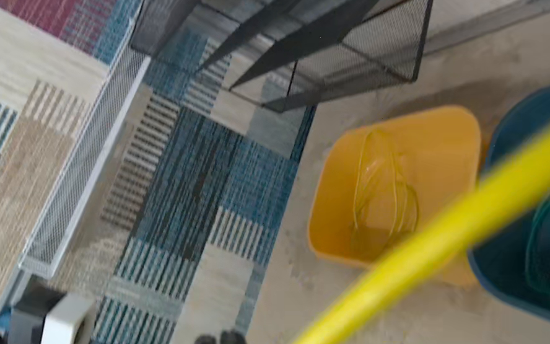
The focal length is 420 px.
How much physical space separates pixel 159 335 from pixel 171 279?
9.4 cm

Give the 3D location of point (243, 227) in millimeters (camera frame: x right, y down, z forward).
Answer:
(-69, 99, 852)

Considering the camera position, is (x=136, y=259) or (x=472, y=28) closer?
(x=472, y=28)

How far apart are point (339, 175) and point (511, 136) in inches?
10.01

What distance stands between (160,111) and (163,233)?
215 mm

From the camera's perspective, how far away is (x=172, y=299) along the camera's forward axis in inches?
30.99

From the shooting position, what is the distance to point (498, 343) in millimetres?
403

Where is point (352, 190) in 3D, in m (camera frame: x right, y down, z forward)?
(0.104, 0.021, 0.621)

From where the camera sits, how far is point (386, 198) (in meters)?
0.577

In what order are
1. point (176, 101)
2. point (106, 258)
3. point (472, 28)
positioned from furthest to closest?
point (176, 101)
point (106, 258)
point (472, 28)

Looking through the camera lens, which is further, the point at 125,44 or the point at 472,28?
the point at 125,44

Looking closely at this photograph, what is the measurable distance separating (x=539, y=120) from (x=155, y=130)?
59.3cm

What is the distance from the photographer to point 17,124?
2.174 feet

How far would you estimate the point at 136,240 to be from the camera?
2.479 feet

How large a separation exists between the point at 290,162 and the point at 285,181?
3.9 centimetres

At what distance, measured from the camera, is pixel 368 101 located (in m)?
0.704

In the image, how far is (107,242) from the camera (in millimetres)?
732

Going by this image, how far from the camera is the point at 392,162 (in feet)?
1.904

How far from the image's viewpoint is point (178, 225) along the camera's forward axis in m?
0.792

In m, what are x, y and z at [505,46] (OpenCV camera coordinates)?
(0.256, -0.136, 0.503)

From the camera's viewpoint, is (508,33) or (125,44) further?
(125,44)

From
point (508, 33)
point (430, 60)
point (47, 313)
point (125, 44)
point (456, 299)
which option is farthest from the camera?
point (125, 44)

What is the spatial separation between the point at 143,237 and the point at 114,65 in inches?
11.71
